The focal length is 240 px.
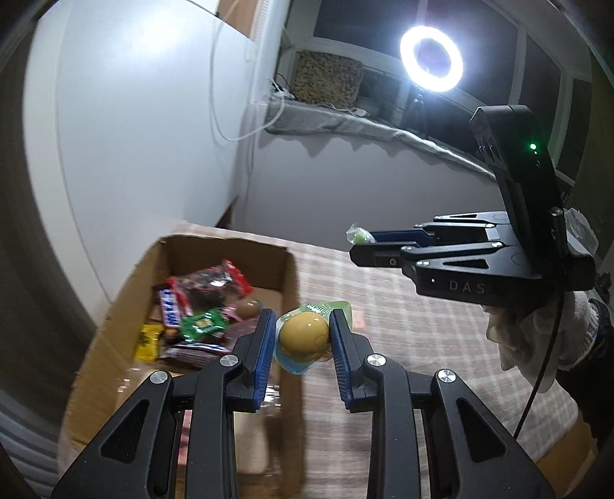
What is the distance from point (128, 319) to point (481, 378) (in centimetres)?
43.3

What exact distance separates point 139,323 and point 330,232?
72.6 centimetres

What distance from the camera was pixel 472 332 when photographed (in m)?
0.29

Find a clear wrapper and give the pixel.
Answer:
[305,338]

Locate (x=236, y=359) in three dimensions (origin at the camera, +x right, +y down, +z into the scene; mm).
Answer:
(-25, 39, 80)

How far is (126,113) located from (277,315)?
0.30m

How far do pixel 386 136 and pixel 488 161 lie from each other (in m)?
0.59

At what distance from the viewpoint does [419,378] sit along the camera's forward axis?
71 millimetres

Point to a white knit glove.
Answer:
(537,330)

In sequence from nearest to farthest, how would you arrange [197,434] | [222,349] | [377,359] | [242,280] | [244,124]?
[197,434]
[377,359]
[222,349]
[242,280]
[244,124]

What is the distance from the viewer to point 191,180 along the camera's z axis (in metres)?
0.41

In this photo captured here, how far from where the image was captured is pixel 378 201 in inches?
30.24

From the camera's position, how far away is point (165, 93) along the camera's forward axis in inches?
9.11

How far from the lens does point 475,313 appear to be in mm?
324

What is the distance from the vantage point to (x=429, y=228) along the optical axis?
17.7 centimetres

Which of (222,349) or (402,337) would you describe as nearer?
(222,349)

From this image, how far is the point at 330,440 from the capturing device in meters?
0.16

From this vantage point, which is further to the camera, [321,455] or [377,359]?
[321,455]

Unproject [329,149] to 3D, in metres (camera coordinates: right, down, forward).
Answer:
(0.085, -0.330, 0.677)
